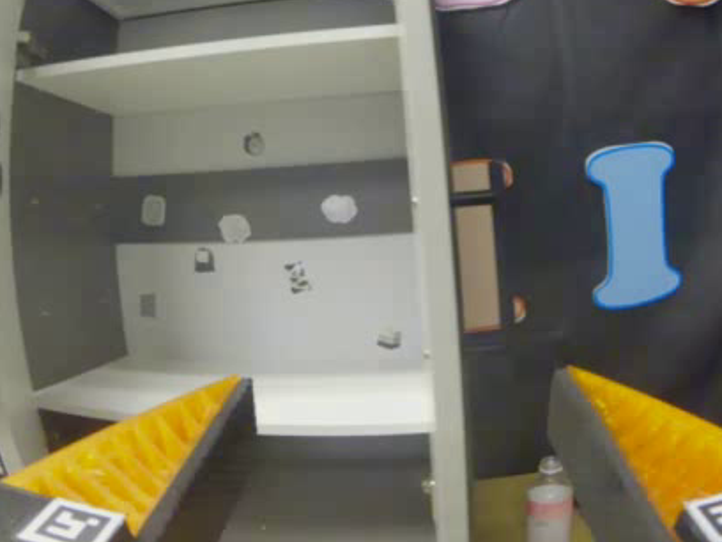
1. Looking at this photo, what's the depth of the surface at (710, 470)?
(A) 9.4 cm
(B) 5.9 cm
(A)
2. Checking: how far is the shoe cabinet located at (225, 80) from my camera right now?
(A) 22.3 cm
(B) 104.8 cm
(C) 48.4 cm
(C)
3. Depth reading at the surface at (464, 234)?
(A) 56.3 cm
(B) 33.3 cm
(A)
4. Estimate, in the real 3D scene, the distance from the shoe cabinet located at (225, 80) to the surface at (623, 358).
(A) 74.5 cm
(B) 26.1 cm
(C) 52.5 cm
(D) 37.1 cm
(C)
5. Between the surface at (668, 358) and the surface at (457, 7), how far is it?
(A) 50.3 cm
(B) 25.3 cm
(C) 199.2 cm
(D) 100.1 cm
(A)
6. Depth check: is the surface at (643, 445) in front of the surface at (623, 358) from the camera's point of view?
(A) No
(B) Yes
(B)
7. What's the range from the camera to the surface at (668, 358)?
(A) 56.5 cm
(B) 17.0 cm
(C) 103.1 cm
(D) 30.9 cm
(A)
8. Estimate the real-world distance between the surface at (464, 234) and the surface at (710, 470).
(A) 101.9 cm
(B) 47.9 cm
(B)
